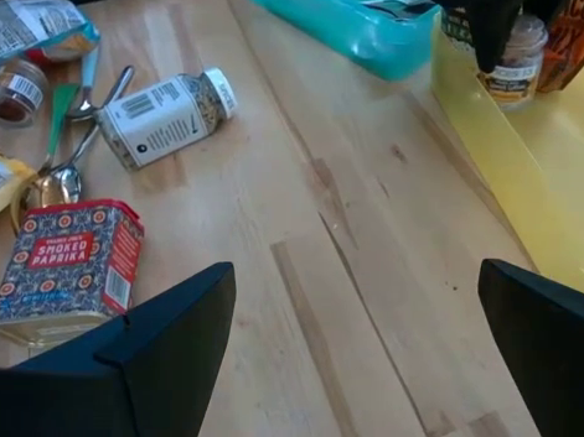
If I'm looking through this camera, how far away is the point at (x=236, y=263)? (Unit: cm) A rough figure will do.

29

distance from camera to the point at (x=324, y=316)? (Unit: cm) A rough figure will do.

27

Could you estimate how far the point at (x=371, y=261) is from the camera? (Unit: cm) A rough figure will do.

28

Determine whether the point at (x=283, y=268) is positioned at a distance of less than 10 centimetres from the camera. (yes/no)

No.

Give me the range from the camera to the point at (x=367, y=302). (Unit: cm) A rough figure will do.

27

